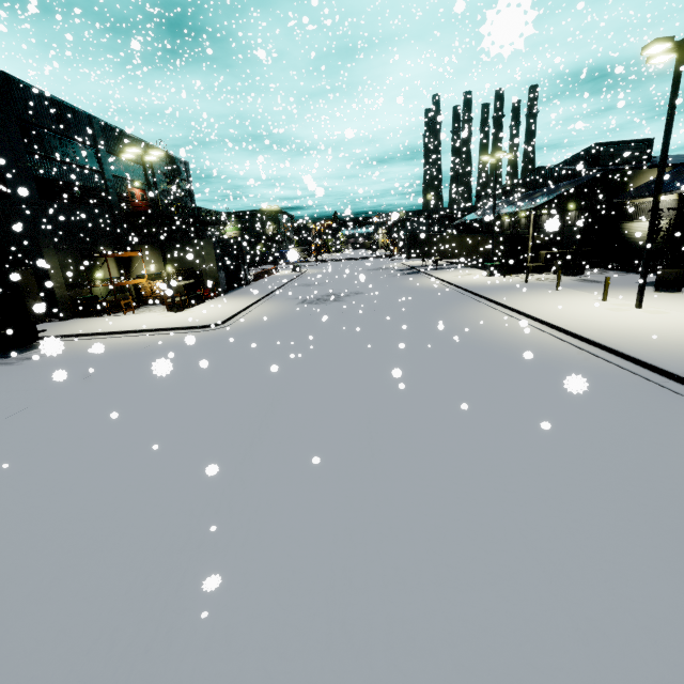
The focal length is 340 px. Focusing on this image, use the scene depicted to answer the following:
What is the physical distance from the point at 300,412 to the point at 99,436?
4.76 m

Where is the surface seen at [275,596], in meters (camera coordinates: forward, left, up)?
(4.05, 0.79, -3.02)

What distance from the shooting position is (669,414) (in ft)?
23.8

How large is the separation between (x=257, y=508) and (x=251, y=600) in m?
1.52

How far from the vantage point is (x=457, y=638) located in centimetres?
349

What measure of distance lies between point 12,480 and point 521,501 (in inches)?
366

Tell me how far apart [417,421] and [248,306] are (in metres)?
18.8

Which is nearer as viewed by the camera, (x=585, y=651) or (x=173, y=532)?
(x=585, y=651)

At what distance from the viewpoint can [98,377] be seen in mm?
12250

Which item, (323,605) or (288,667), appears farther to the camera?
(323,605)

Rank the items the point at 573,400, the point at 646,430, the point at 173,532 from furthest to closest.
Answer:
the point at 573,400, the point at 646,430, the point at 173,532

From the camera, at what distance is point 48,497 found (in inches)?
241

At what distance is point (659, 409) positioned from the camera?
7434 millimetres

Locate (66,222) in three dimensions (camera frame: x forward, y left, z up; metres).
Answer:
(24.34, 19.59, 8.48)

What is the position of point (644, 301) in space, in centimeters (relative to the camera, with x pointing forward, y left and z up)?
(1686, -1494, 198)

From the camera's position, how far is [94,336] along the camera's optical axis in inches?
741

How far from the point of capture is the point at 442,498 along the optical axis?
538cm

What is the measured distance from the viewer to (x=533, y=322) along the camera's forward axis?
1487 cm

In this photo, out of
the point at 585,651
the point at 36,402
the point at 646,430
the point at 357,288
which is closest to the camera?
the point at 585,651

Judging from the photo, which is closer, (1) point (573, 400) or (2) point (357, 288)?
(1) point (573, 400)

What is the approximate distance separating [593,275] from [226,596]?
32.3 meters

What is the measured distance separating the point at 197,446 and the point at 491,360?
349 inches

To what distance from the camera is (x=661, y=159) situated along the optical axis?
13.5 m
